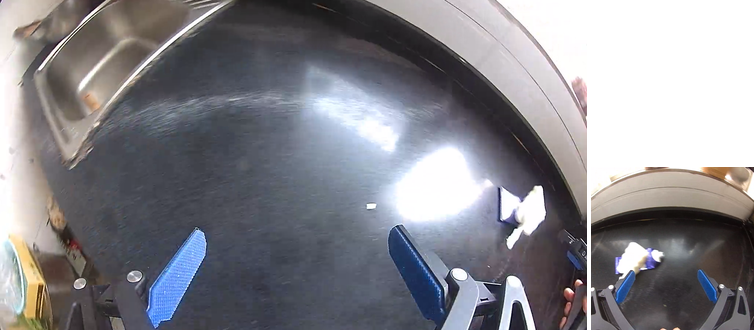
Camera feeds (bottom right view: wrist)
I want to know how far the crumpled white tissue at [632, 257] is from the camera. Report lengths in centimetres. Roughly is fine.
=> About 16 centimetres
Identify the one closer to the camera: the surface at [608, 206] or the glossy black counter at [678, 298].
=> The glossy black counter at [678, 298]
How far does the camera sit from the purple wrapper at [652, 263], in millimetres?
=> About 191 millimetres
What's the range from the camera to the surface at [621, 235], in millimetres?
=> About 244 millimetres
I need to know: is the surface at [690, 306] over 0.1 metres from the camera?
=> Yes
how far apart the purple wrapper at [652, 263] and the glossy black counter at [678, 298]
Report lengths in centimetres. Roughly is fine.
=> About 11 centimetres
